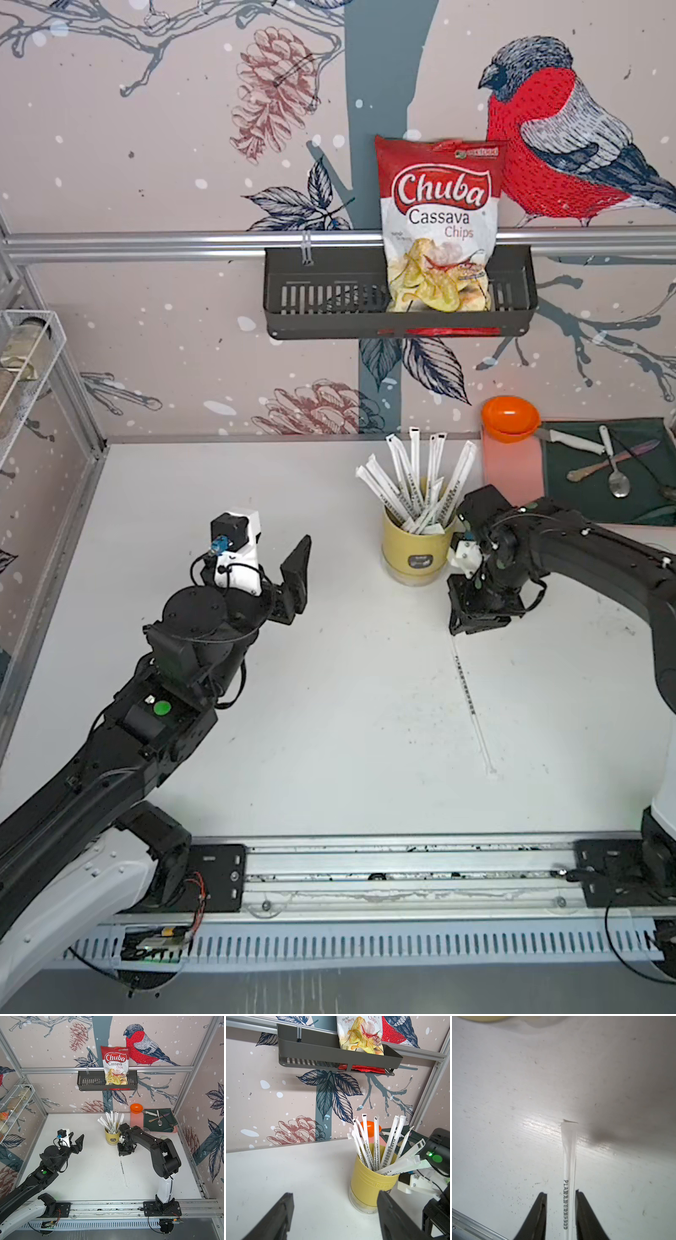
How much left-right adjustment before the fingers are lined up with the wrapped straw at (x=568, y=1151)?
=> 0.9 centimeters right, more or less.
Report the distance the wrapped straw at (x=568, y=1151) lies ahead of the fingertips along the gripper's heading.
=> Around 4.0 centimeters to go.
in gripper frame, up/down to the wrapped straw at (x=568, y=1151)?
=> Estimate: 1.0 centimeters up.
